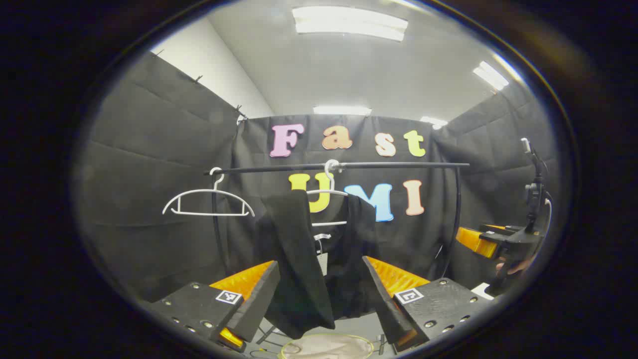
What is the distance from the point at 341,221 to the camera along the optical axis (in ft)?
1.481

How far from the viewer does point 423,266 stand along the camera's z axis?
2.400 feet

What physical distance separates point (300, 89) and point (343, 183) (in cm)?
288.3

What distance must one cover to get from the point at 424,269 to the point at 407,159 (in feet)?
2.889

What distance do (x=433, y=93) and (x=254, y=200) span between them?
11.978ft

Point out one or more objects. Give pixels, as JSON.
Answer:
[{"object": "white hanger", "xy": [330, 191]}]

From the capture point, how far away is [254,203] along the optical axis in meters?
1.123

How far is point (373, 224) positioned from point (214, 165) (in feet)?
3.950

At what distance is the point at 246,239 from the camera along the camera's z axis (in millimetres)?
1015

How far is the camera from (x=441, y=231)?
754 millimetres

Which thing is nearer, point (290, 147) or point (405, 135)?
point (405, 135)

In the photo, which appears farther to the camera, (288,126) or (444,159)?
(288,126)

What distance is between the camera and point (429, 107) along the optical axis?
2523 mm

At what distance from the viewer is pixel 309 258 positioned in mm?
289

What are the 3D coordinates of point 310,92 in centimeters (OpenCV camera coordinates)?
(-16.2, -217.4, 291.3)

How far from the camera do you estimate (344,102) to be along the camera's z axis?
10.241ft

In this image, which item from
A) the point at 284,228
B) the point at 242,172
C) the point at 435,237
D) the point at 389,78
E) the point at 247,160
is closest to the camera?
the point at 284,228

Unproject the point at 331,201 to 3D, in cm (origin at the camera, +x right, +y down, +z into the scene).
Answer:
(9.3, 15.7, 109.2)
